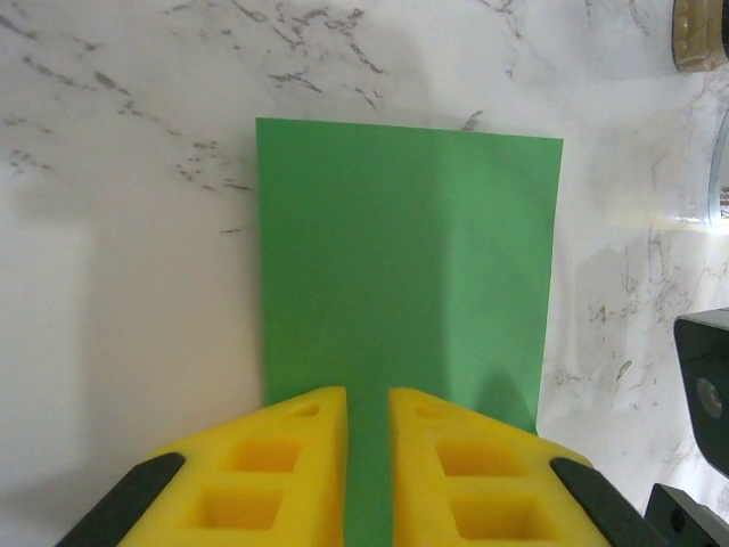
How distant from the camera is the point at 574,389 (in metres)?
0.167

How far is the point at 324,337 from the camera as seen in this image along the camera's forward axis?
0.289 feet

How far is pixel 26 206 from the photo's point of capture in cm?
5.6

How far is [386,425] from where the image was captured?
0.104m

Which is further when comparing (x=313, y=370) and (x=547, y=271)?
(x=547, y=271)

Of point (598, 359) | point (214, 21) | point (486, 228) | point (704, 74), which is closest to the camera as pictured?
point (214, 21)

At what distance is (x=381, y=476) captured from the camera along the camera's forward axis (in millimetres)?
106

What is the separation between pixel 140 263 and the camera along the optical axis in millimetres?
66

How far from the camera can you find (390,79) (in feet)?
0.292

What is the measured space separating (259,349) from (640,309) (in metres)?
0.185

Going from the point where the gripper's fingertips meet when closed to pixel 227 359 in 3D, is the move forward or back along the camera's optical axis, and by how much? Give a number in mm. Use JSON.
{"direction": "back", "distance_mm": 19}

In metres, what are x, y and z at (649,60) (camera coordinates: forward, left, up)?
(0.163, -0.106, 0.078)

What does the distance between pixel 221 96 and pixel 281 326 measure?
0.040 metres

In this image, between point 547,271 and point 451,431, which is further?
point 547,271

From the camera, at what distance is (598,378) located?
0.179 metres

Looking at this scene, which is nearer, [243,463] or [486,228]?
[243,463]

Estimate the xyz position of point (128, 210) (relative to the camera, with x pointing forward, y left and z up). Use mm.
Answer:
(63, 34, 9)

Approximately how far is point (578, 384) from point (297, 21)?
0.156 metres

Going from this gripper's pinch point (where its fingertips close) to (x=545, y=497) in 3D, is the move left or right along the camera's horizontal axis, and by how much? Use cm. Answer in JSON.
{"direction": "right", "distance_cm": 2.1}

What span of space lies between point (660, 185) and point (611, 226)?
0.047 m

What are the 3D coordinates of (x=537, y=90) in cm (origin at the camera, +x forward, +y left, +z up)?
(12.1, -4.8, 4.9)

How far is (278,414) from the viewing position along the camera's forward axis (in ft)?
0.249

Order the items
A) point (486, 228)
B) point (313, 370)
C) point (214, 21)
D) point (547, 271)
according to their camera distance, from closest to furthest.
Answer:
point (214, 21)
point (313, 370)
point (486, 228)
point (547, 271)

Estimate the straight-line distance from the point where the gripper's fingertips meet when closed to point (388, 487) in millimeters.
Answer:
28

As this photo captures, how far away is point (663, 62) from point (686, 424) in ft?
0.749

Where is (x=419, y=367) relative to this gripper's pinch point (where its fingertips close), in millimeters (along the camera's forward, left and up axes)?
(12, -13, 7)
